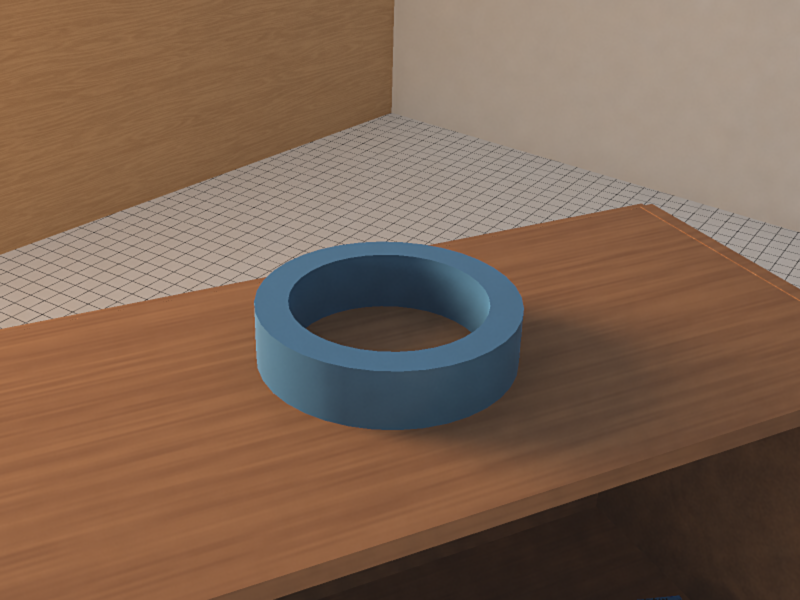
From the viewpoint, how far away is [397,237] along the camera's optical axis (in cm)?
333.1

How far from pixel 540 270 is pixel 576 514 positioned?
0.212 m

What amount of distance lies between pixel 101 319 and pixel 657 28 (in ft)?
11.042

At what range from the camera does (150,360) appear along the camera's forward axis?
399 millimetres

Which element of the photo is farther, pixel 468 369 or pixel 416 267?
pixel 416 267

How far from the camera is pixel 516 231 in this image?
20.13 inches

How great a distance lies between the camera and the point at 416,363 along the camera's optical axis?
357 millimetres

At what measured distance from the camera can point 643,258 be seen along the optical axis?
1.604ft

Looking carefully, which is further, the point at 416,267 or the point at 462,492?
the point at 416,267

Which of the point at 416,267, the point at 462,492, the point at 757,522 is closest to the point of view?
the point at 462,492

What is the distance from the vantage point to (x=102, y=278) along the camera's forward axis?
3.033m

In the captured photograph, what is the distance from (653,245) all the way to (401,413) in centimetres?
19.6

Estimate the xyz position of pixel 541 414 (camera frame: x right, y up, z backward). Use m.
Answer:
(0.050, -0.041, -0.375)

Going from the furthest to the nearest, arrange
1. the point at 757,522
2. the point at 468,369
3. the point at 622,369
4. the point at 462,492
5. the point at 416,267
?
the point at 757,522 > the point at 416,267 > the point at 622,369 > the point at 468,369 > the point at 462,492

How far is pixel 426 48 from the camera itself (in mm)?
4164

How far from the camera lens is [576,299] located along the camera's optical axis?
45.2 cm

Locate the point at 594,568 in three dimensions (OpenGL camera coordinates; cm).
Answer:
(10.9, -15.0, -58.8)

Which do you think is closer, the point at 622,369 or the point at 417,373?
the point at 417,373

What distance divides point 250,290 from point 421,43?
3858 mm

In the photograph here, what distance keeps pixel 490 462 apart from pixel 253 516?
3.17 inches

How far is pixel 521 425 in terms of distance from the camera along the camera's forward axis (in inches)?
14.52

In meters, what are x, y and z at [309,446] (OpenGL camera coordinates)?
(-0.030, -0.049, -0.355)

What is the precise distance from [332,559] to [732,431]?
0.153 metres
